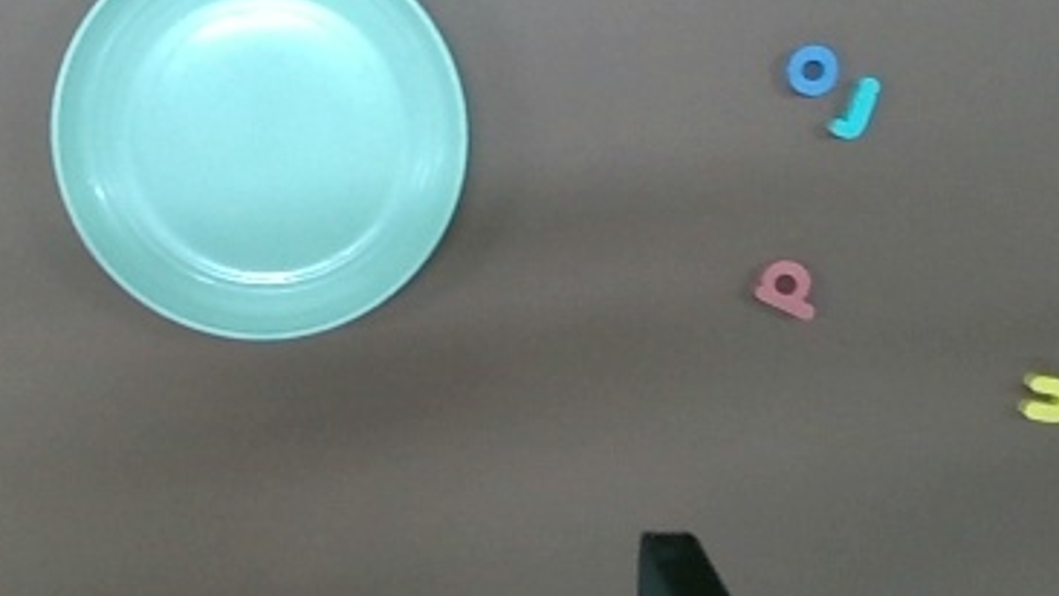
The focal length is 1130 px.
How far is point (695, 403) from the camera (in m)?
0.575
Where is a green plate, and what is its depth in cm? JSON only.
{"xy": [264, 134], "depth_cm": 55.3}
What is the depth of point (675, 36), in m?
0.555
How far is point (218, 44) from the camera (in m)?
0.548
